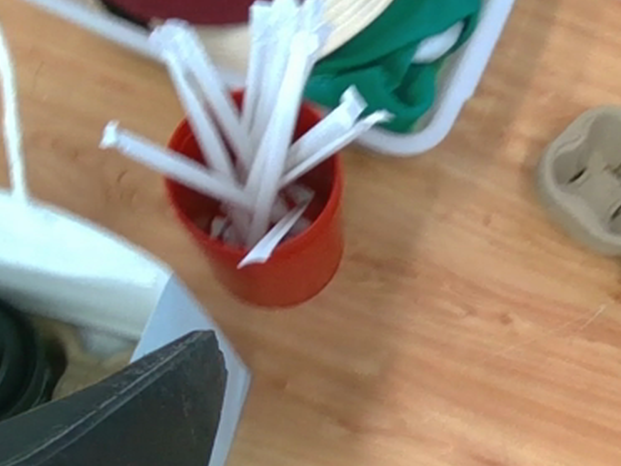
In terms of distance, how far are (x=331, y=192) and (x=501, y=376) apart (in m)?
0.21

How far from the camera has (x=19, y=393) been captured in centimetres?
45.2

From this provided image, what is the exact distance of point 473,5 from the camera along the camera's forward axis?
0.53m

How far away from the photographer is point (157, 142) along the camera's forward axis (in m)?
0.62

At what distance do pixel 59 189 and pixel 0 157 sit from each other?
54 mm

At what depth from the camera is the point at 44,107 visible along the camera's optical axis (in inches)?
24.79

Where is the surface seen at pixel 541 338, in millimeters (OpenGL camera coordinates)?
(185, -84, -552)

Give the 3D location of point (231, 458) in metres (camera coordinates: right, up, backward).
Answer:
(-0.056, -0.165, -0.536)

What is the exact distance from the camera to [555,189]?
520 millimetres

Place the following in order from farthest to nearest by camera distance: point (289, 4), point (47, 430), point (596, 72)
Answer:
point (596, 72)
point (289, 4)
point (47, 430)

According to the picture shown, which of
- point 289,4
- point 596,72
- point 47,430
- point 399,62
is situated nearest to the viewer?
point 47,430

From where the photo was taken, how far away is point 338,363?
554 millimetres

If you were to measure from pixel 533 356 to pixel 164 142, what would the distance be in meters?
0.34

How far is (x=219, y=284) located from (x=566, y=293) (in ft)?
0.91

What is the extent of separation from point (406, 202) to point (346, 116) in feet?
0.66

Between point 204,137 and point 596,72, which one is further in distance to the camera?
point 596,72

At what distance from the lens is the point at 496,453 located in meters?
0.53

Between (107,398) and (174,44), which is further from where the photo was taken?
(174,44)

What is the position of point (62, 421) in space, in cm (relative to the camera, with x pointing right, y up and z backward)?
(-3.2, -2.5, -10.1)

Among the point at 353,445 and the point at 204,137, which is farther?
the point at 353,445

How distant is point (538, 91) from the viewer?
620 mm

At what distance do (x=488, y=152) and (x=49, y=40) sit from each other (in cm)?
38.0

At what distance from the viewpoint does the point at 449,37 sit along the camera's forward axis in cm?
53.2
